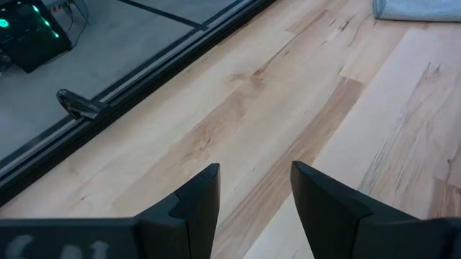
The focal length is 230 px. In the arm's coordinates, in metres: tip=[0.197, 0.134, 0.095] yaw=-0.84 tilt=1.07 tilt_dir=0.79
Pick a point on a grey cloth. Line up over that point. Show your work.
Grey cloth: pixel (410, 10)
Spot straight below the gripper: (259, 240)
Error right in the image ≈ 0.249 m
Error up in the image ≈ 0.305 m
Image right, in the arm's axes = (cos(yaw), sin(yaw)) = (cos(-0.84), sin(-0.84)) = (0.667, -0.745)
Image up, in the arm's axes = (-sin(yaw), cos(yaw)) = (0.745, 0.667)
Move = error right × image right + error up × image up = 0.249 × (0.667, -0.745) + 0.305 × (0.745, 0.667) = (0.393, 0.018) m
Target = tip + move = (0.197, 0.134) + (0.393, 0.018) = (0.590, 0.152) m
Distance to move = √(0.393² + 0.018²) = 0.393 m
Already lined up (within 0.02 m)? 0.393 ≥ 0.02, so no
